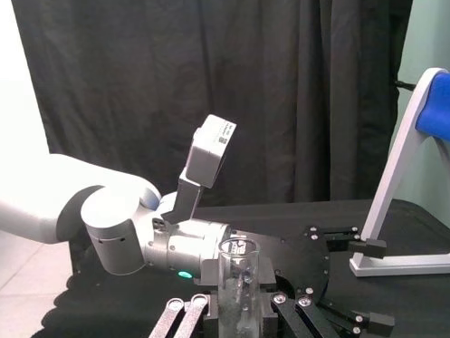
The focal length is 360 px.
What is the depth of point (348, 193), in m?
0.834
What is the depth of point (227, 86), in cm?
115.0
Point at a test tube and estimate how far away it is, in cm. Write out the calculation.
Location: (238, 281)
Opposite edges: (218, 290), (258, 290)
Apparent size = 258 - 218 = 40 px
True size ≈ 1.6 cm
Depth = focal length × true size / apparent size = 360 × 1.6 / 40 = 14.4 cm
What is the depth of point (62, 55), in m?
1.202
